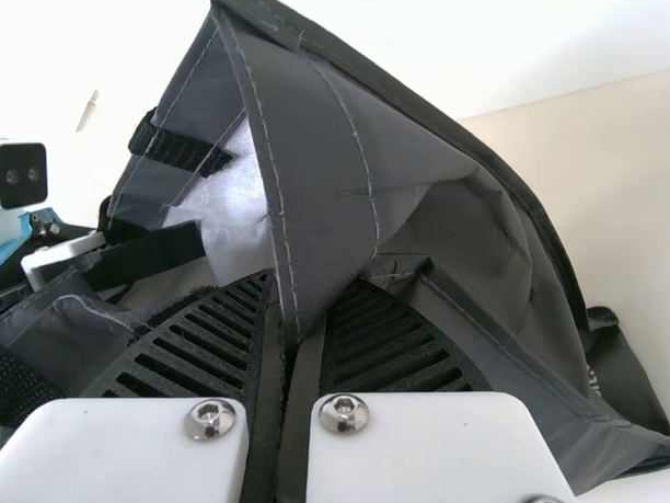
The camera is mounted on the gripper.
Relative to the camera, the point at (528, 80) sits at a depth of 45.6 centimetres.
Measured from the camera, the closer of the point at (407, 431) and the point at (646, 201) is the point at (407, 431).
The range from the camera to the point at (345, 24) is 45.6 centimetres.
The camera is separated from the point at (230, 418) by 6.5 centimetres.
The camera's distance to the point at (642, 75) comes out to 40.6 centimetres.
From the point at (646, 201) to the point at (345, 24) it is 33.6 centimetres.
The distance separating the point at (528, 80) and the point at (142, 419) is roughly 50.1 centimetres.
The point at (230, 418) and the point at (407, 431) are 2.7 centimetres apart.
